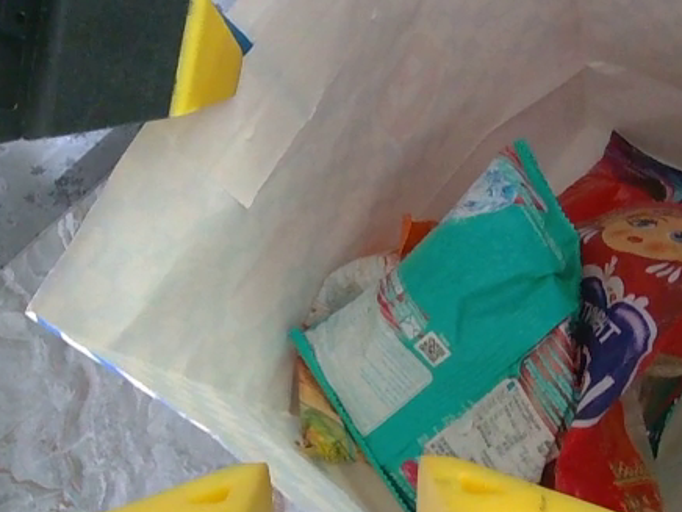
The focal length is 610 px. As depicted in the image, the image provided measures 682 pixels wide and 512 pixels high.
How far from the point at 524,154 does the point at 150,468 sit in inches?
13.55

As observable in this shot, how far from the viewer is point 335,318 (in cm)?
28.9

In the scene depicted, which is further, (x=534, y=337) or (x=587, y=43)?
(x=587, y=43)

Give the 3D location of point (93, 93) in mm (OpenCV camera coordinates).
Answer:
(-62, -41, 152)

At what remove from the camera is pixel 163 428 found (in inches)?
17.68

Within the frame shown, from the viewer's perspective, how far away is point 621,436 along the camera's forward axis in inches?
8.70

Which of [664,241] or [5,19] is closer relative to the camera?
[5,19]

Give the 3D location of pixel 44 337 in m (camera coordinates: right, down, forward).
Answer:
(-0.254, 0.070, 0.519)

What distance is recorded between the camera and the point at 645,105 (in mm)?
365

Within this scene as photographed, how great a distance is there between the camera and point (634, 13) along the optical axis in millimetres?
304

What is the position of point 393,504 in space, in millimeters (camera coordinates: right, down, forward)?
(24, 116, 284)

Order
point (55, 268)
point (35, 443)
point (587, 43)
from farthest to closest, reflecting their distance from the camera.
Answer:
point (35, 443), point (587, 43), point (55, 268)

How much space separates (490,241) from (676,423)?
191 millimetres

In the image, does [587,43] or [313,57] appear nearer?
[313,57]

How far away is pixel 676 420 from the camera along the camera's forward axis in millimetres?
343

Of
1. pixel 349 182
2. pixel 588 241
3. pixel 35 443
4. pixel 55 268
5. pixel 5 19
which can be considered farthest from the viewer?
pixel 35 443

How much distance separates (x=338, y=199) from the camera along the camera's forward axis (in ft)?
0.96

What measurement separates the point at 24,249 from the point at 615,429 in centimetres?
55.5

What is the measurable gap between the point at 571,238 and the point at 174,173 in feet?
0.52

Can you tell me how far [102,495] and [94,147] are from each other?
33.7cm

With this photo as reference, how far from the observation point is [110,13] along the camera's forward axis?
0.488 feet

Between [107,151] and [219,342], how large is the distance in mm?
437

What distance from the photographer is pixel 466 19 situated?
0.959 feet
